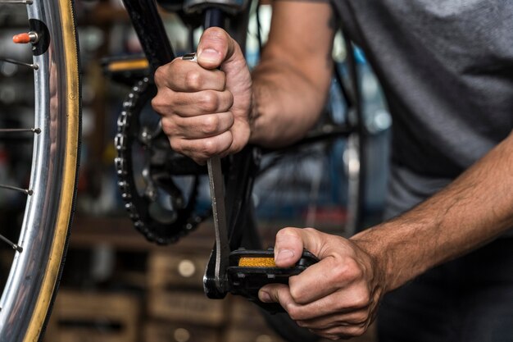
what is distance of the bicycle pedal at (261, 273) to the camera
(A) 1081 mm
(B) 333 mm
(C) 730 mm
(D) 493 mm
A
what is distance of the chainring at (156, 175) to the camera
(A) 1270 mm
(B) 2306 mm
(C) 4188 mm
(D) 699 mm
A
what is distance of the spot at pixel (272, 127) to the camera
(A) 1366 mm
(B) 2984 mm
A
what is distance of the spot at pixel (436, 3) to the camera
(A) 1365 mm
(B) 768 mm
A
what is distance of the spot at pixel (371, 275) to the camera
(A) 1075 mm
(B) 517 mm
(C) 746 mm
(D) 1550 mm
A
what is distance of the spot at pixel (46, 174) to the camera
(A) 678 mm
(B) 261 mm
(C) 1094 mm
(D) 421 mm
C
